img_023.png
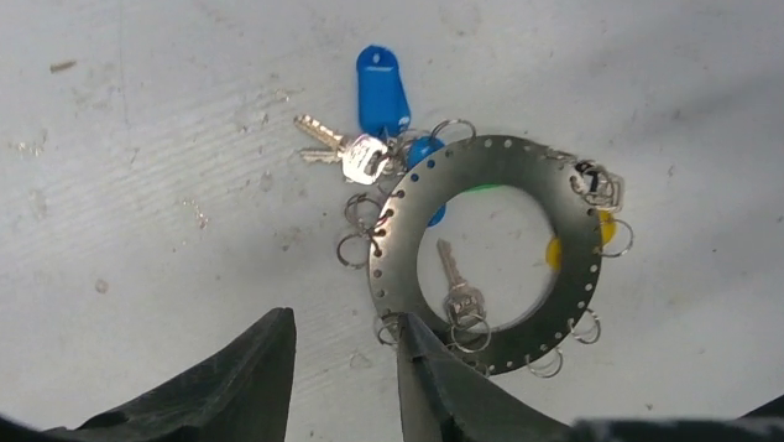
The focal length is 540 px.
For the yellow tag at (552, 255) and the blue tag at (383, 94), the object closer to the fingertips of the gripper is the blue tag.
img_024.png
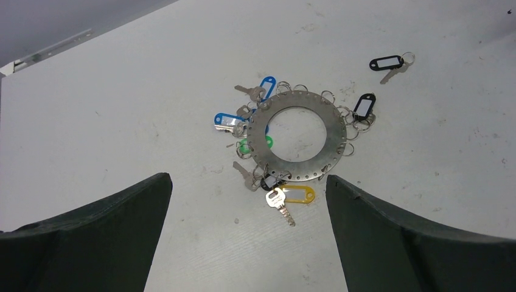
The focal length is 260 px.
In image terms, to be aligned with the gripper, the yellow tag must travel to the left.
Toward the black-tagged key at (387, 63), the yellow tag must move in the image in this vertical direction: up.
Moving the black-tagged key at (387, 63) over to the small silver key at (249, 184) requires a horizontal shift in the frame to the left.
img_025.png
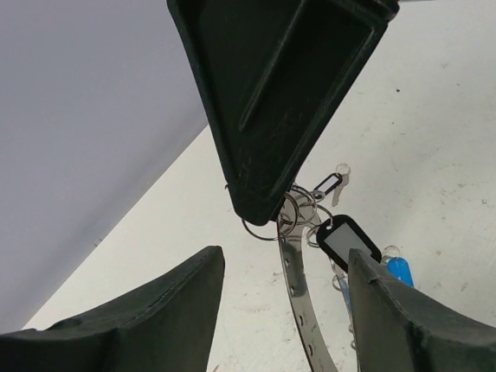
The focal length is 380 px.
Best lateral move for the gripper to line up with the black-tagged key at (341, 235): right.
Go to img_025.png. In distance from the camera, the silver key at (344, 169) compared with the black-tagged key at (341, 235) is farther.
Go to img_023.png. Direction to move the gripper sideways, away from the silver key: left.
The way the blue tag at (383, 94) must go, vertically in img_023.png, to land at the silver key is down.
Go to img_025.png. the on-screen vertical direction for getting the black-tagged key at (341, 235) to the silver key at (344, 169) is up
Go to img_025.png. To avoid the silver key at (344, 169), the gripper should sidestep left.
